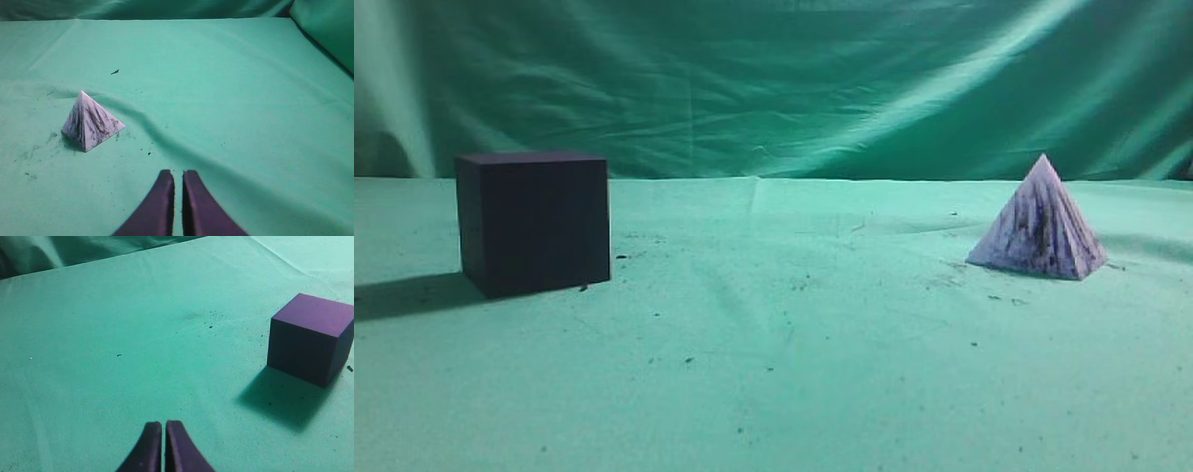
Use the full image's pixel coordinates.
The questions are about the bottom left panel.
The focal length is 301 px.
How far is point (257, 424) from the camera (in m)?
0.271
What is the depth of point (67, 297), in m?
0.539
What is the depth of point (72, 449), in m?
0.285
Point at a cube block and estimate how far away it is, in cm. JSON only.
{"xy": [310, 338], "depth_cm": 27.0}
